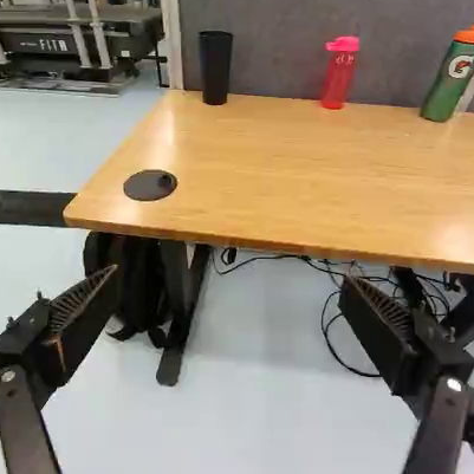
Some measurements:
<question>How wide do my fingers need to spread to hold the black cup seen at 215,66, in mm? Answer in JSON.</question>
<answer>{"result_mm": 75}</answer>
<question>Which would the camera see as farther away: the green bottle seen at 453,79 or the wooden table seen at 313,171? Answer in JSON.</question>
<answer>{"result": "green bottle"}</answer>
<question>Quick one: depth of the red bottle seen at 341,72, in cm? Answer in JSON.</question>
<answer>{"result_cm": 72.0}</answer>
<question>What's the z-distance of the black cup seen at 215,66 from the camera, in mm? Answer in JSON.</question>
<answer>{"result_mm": 702}</answer>
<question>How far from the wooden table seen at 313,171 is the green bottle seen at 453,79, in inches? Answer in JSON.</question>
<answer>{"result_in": 18.3}</answer>
